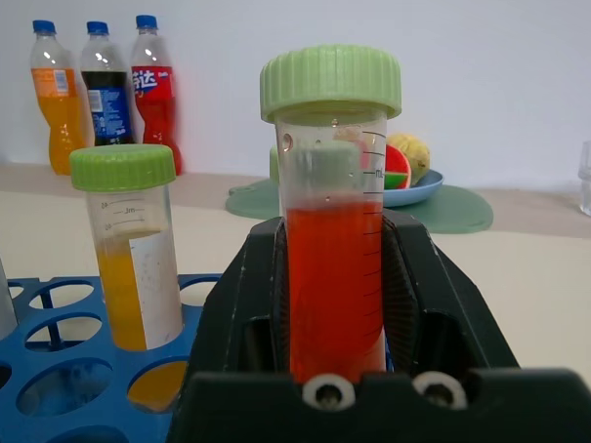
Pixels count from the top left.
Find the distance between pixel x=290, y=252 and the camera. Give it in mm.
93

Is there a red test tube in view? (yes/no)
yes

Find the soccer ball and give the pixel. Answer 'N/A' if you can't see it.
N/A

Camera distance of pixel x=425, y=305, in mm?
66

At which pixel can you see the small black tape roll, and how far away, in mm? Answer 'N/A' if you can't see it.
N/A

